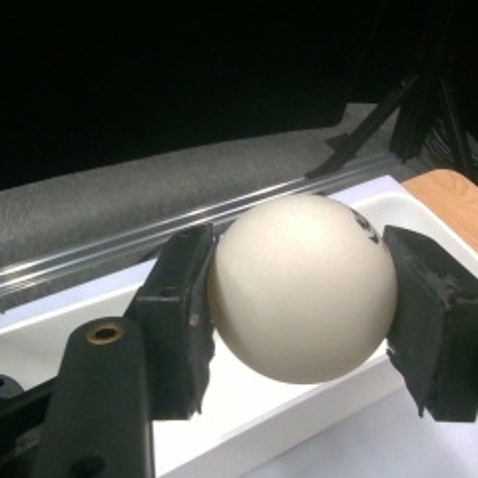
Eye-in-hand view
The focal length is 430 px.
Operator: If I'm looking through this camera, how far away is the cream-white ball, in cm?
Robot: 8.2
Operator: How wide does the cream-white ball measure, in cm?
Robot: 3.8
